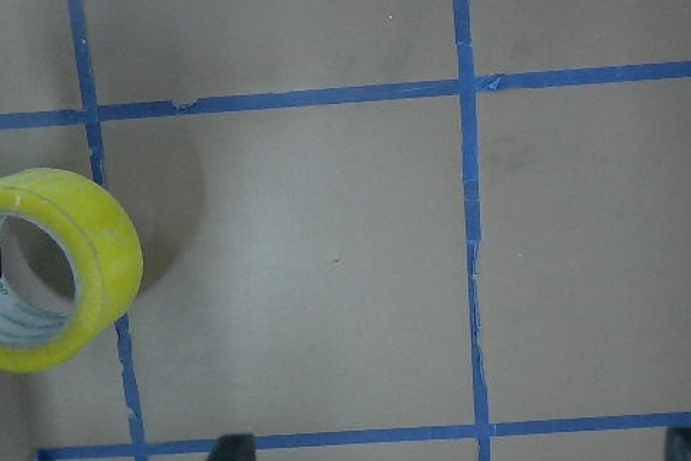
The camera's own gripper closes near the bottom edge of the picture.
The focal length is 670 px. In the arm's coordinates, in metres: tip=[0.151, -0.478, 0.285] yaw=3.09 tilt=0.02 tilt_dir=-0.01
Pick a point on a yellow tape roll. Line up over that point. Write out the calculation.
Yellow tape roll: at (22, 338)
Going straight down, the gripper lands at: (434, 239)
Offset right in the picture ≈ -0.251 m
Offset up in the picture ≈ -0.047 m
Picture right, in the arm's axes = (cos(yaw), sin(yaw)) = (cos(3.09), sin(3.09)) = (-0.999, 0.052)
Picture up, in the arm's axes = (-sin(yaw), cos(yaw)) = (-0.052, -0.999)
Move = offset right × picture right + offset up × picture up = -0.251 × (-0.999, 0.052) + (-0.047) × (-0.052, -0.999) = (0.253, 0.034) m
Goal = tip + move = (0.151, -0.478) + (0.253, 0.034) = (0.404, -0.444) m
Length of the move = √(0.253² + 0.034²) = 0.255 m
Lined up before moving (within 0.02 m)? 0.255 ≥ 0.02, so no
